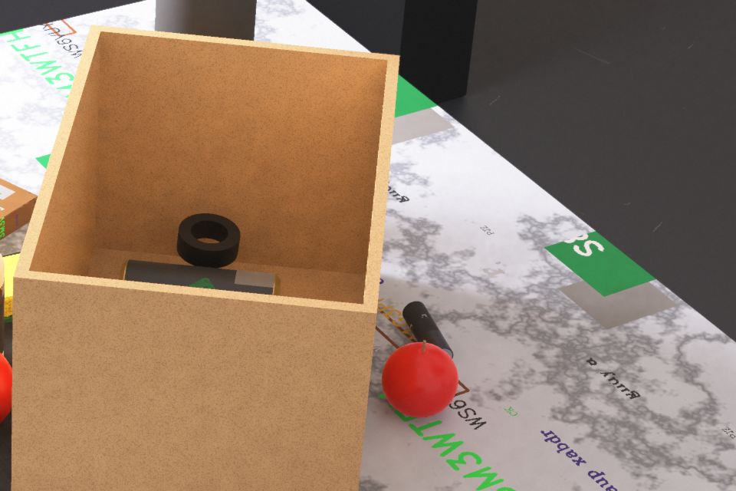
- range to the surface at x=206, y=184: 217 centimeters.
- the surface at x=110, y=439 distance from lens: 186 centimeters.
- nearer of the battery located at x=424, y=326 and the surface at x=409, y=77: The battery located at x=424, y=326.
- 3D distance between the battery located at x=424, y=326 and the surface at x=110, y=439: 37 centimeters.
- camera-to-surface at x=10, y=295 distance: 210 centimeters.
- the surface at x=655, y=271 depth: 347 centimeters.
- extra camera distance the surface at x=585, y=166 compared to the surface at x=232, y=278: 159 centimeters.
